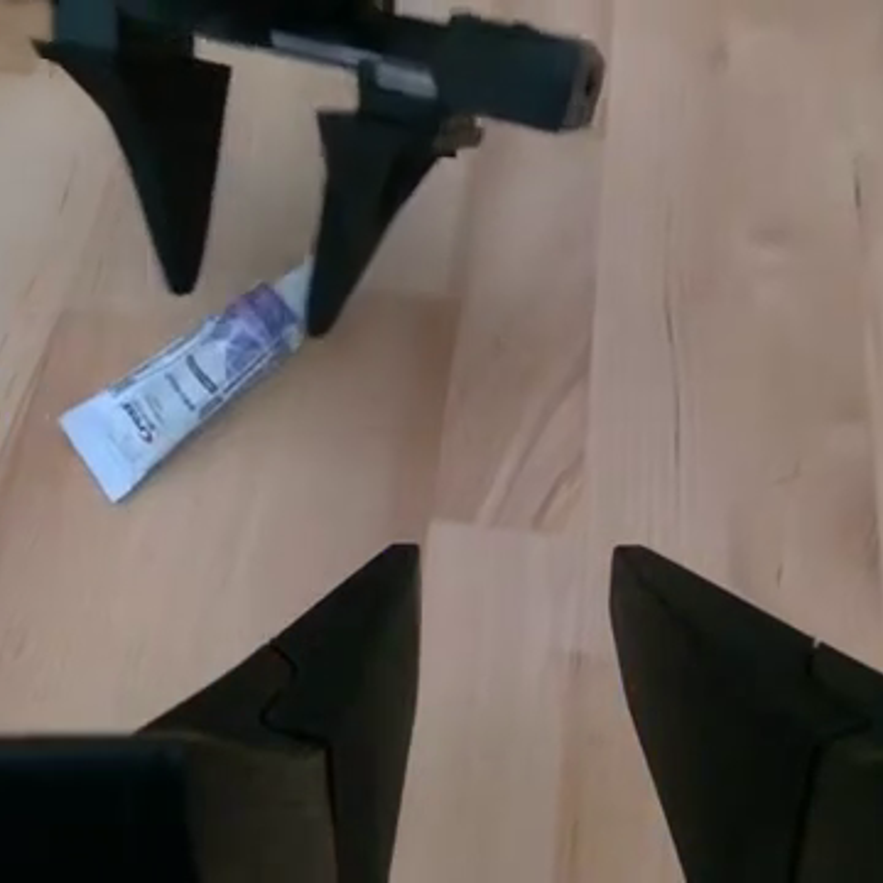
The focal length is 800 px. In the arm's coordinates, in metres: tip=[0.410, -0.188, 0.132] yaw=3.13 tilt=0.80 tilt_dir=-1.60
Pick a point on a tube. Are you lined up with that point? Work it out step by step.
Tube: at (177, 396)
Going straight down, the gripper lands at: (478, 714)
Error right in the picture ≈ -0.093 m
Error up in the picture ≈ 0.093 m
Picture right, in the arm's axes = (cos(yaw), sin(yaw)) = (cos(3.13), sin(3.13)) = (-1.000, 0.012)
Picture up, in the arm's axes = (-sin(yaw), cos(yaw)) = (-0.012, -1.000)
Move = error right * picture right + error up * picture up = -0.093 * (-1.000, 0.012) + 0.093 * (-0.012, -1.000) = (0.092, -0.094) m
New position = tip + move = (0.410, -0.188) + (0.092, -0.094) = (0.502, -0.282) m
Distance to move = sqrt(0.092^2 + (-0.094)^2) = 0.132 m
Lined up (within 0.02 m)? 0.132 >= 0.02, so no
